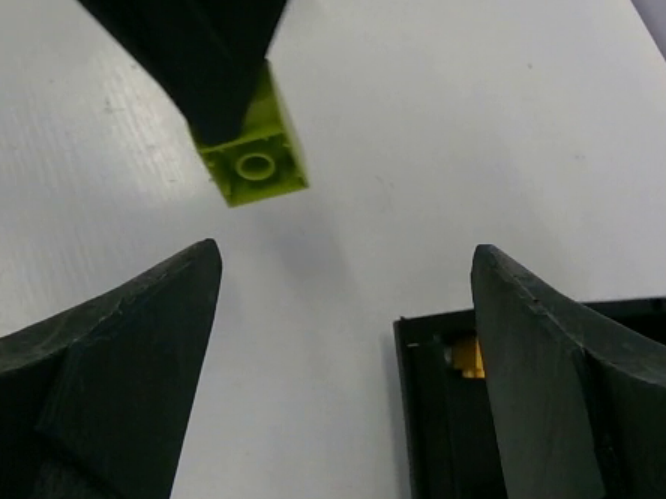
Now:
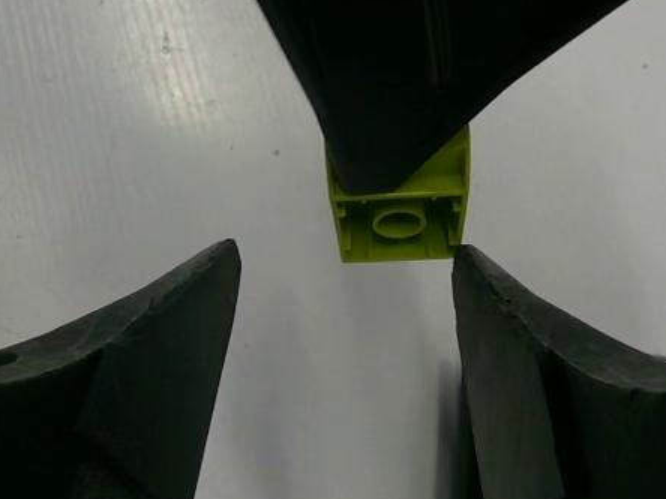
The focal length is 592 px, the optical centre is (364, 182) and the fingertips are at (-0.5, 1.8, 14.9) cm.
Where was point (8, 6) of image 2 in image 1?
out of view
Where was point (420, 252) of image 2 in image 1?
[281, 189]
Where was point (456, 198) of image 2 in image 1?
[280, 136]
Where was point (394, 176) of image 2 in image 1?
[229, 125]
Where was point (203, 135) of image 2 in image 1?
[147, 175]
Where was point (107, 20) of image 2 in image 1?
[57, 95]
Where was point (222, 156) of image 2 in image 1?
[166, 190]
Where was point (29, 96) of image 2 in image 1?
out of view
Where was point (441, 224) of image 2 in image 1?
[287, 163]
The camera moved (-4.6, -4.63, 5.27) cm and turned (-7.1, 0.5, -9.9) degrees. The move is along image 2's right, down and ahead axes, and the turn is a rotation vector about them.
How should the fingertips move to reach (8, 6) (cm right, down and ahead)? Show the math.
In image 1: out of view, so can't triangulate
Estimated depth ≈ 26.6 cm
Right of the camera ≈ -16.2 cm
Down from the camera ≈ -8.0 cm
From the fingertips = (right, down, depth) - fingertips = (-16.2, -8.0, 26.6) - (-0.5, 1.8, 14.9) = (-15.7, -9.8, 11.7) cm
If I closed now, would that point be between the fingertips? no
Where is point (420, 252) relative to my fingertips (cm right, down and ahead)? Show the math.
In image 1: (281, 189)
Lens distortion: small
Corrected for the turn = (281, 189) rotated by (7.1, -0.5, 9.9) degrees = (281, 101)
Disparity in y = 101 - 252 = -151 px
Pixels from centre = 101 - 182 = -81 px
Depth = (focal length * move down - pixels from centre * move ahead) / disparity = (592 * (-4.63) - (-81) * 5.27) / (-151) = (-2740.96 - (-426.87)) / (-151) = -2314.09 / (-151) = 15.3 cm
Right of the camera = (x - centre x) * depth / focal length = (420 - 364) * 15.3 / 592 = 1.4 cm
Down from the camera = (y - centre y) * depth / focal length = (252 - 182) * 15.3 / 592 = 1.8 cm
From the fingertips = (right, down, depth) - fingertips = (1.4, 1.8, 15.3) - (-0.5, 1.8, 14.9) = (1.9, 0.0, 0.4) cm
If I closed now, would that point be between the fingertips? yes
